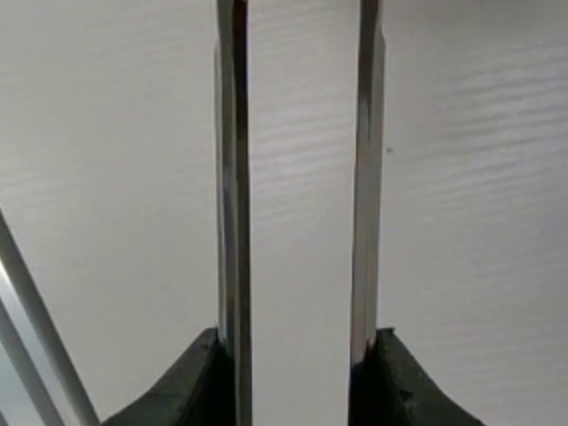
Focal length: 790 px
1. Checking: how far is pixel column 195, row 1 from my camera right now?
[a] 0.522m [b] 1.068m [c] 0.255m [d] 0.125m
[c] 0.255m
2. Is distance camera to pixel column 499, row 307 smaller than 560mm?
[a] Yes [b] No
[a] Yes
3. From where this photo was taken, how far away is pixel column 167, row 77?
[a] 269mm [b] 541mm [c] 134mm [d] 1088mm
[a] 269mm
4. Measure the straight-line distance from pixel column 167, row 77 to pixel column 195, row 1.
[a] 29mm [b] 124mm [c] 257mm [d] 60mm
[a] 29mm
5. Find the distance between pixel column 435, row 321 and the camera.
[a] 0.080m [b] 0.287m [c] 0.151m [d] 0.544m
[b] 0.287m
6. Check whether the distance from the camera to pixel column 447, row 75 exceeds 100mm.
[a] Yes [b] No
[a] Yes
